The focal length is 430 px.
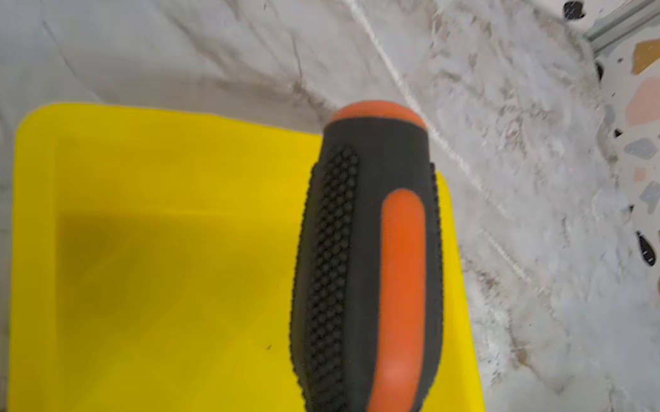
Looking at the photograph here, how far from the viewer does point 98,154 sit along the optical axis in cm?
14.9

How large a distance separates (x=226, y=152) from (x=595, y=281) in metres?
0.397

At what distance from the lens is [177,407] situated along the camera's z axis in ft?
0.627

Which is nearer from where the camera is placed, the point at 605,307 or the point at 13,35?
the point at 13,35

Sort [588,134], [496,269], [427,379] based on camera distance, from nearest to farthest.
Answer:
[427,379] < [496,269] < [588,134]

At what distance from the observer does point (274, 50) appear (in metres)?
0.279

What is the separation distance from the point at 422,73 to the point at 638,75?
42.9 cm

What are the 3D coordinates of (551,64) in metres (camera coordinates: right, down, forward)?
(0.259, -0.152, 0.487)

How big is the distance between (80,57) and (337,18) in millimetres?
171

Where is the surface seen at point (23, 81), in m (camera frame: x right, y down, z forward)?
(-0.136, -0.052, 0.203)

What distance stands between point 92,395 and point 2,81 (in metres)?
0.133

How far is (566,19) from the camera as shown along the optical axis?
54.8cm

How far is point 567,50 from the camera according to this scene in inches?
20.53

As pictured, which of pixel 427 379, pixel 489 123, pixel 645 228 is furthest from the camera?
pixel 645 228

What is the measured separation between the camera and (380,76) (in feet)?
1.058

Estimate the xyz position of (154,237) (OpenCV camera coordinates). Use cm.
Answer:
(-8.1, 1.4, 20.5)

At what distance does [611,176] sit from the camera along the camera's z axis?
491mm

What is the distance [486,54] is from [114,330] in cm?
37.9

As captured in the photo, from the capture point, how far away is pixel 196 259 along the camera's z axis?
21.3 centimetres

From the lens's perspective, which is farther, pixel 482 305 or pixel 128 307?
pixel 482 305

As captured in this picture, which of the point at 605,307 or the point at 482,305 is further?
the point at 605,307

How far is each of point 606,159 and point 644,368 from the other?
8.90 inches

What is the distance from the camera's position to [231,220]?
0.742ft
